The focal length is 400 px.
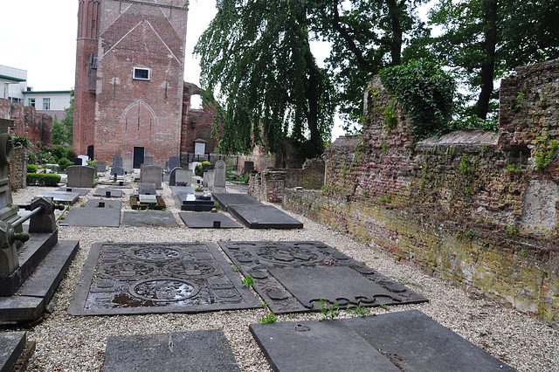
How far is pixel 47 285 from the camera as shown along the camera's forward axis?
15.4 feet

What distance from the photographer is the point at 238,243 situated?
8.24 m

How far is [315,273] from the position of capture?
255 inches

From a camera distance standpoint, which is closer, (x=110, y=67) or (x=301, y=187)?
(x=301, y=187)

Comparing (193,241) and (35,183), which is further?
(35,183)

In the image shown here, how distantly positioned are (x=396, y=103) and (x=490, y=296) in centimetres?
440

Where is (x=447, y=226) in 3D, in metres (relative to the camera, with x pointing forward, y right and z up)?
(6.65, 2.81, -0.68)

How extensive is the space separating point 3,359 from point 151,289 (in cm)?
234

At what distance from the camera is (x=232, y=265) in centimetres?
676

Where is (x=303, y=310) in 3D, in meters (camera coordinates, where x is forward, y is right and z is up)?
(4.97, 0.30, -1.56)

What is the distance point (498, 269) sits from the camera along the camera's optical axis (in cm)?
566

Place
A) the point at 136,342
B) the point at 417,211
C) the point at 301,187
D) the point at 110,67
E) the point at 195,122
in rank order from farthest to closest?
the point at 195,122
the point at 110,67
the point at 301,187
the point at 417,211
the point at 136,342

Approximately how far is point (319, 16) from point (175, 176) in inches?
378

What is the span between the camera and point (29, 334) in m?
3.93

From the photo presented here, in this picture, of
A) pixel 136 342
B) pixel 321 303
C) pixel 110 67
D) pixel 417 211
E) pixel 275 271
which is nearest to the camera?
pixel 136 342

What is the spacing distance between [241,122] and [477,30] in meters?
10.1

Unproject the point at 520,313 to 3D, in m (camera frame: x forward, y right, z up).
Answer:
(5.25, 3.18, -1.69)

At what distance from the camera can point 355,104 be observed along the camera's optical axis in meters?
18.8

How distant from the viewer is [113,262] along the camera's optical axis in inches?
253

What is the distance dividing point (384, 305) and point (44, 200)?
5.40 meters

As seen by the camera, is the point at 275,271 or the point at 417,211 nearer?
the point at 275,271

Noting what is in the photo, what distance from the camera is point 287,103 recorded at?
18.0m

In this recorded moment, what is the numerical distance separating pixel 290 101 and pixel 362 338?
14.8 m
